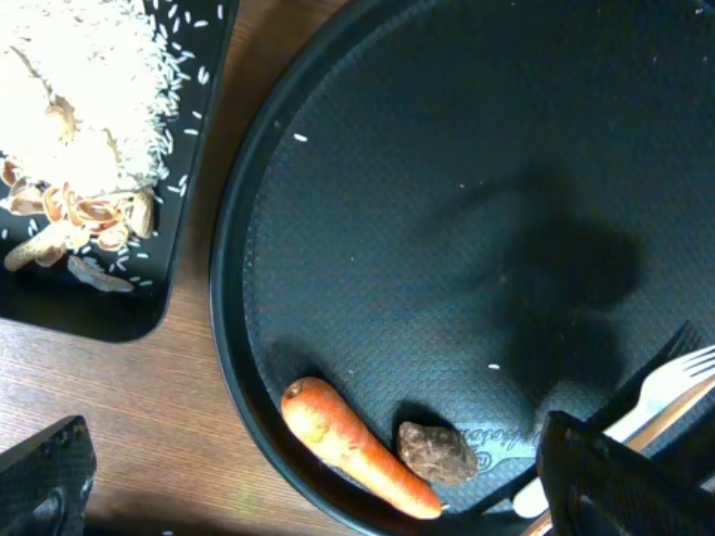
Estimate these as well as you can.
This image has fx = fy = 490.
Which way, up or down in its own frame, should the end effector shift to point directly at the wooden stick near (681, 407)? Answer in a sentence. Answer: Go down.
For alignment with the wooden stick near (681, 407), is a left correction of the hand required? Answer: No
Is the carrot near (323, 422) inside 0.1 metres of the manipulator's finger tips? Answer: No
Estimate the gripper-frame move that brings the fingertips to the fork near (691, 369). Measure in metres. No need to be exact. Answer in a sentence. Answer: It's 0.23 metres to the right, 0.12 metres down and 0.17 metres forward.
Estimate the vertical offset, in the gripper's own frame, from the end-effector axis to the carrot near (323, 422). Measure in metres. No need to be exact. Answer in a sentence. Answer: It's 0.11 metres down.
